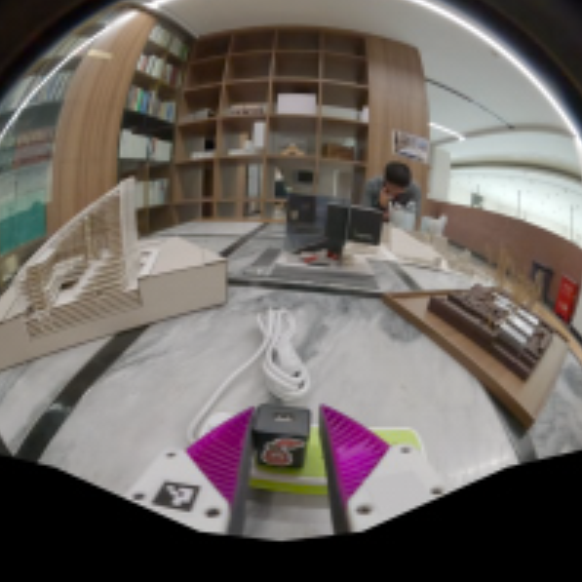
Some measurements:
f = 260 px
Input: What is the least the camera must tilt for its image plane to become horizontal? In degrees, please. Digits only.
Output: 68
